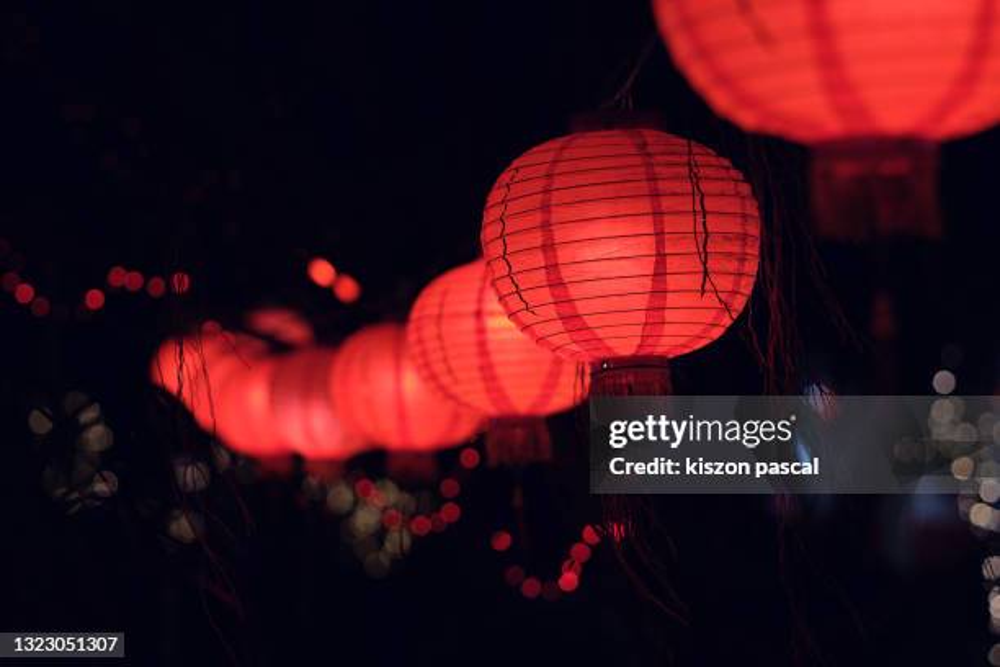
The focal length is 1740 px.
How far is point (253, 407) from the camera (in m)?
6.734
